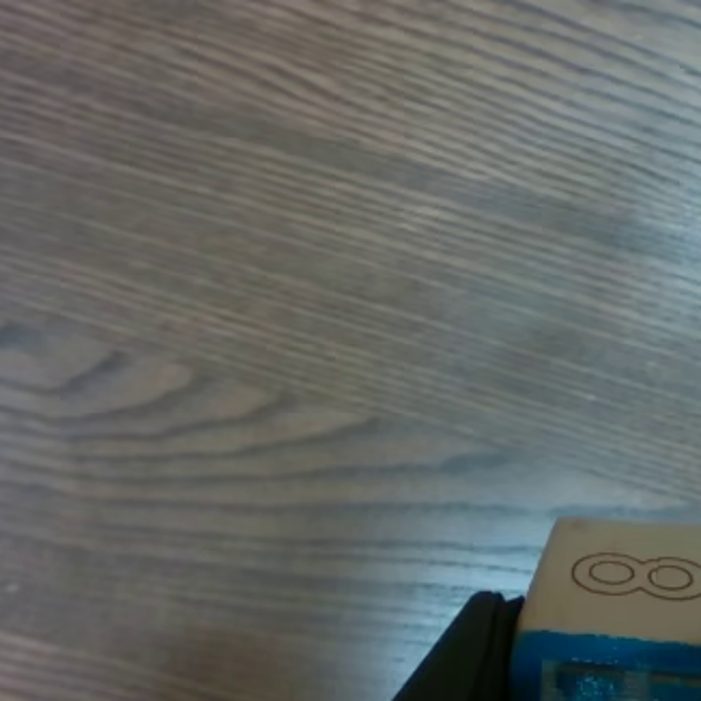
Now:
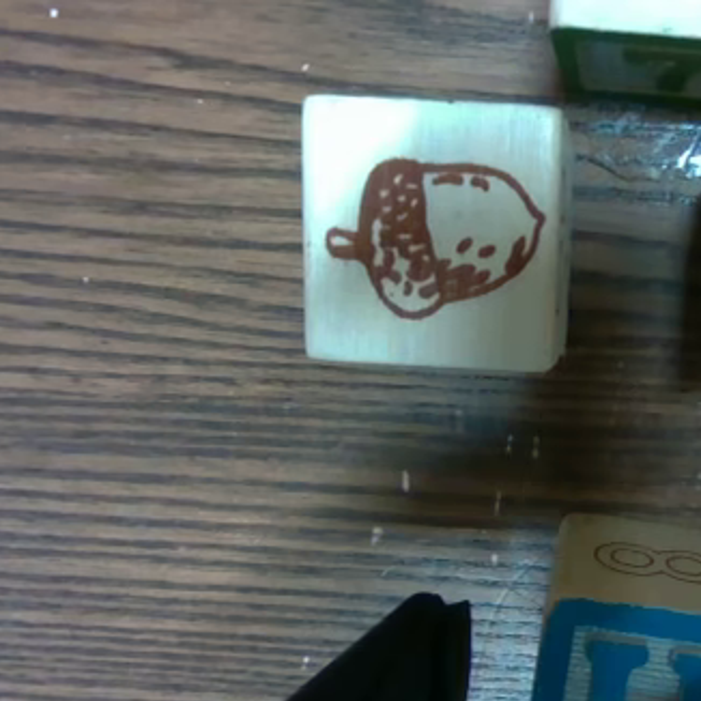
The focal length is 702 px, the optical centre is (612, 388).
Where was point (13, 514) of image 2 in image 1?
[537, 260]
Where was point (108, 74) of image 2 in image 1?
[653, 68]
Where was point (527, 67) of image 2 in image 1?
out of view
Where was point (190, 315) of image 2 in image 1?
[653, 185]
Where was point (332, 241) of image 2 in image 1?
out of view
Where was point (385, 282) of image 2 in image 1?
out of view
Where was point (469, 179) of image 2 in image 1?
out of view
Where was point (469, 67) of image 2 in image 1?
out of view
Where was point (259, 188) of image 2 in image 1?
out of view
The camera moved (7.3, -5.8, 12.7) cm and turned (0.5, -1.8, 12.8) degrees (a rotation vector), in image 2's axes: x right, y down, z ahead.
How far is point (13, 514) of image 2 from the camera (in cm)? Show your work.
Match in image 1: (537, 260)
Lens distortion: too large to triangulate
Estimated depth ≈ 11.6 cm
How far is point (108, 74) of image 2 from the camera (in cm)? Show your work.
Match in image 1: (653, 68)
Lens distortion: too large to triangulate
Estimated depth ≈ 10.4 cm
